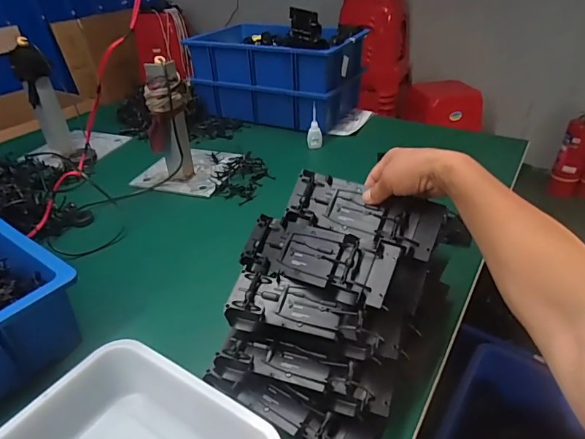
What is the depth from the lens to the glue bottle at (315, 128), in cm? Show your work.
Opposite edges: (314, 101), (314, 149)
Actual size across the view ~ 12.0 cm
Apparent size = 149 - 101 = 48 px
Focal length ~ 410 px
Distance = focal length * actual size / apparent size = 410 * 12.0 / 48 = 102.5 cm
